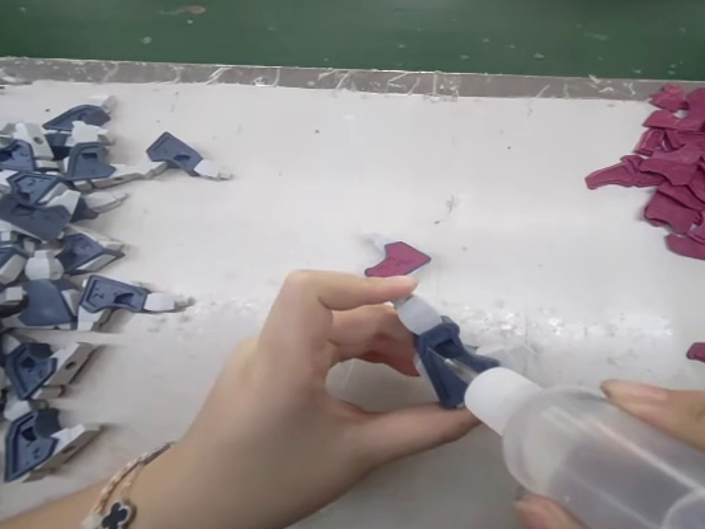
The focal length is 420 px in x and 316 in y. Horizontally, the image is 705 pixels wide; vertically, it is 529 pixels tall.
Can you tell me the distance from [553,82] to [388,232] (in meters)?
0.210

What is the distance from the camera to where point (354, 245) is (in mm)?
274

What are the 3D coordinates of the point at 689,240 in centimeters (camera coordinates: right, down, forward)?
(21.7, -2.0, 25.0)

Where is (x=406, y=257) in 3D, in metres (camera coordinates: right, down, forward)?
(0.033, -0.006, 0.247)

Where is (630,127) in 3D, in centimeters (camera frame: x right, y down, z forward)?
(20.5, -13.3, 27.8)

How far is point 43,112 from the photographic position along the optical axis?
32.2cm

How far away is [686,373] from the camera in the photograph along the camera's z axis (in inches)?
9.18

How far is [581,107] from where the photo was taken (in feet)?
0.939

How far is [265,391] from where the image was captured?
0.451ft

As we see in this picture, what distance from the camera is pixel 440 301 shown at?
0.259 m

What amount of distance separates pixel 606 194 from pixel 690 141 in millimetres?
82

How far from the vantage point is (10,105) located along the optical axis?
32.9 centimetres

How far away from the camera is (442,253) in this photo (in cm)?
26.6

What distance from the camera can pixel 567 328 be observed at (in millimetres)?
247

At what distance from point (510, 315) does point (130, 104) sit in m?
0.344
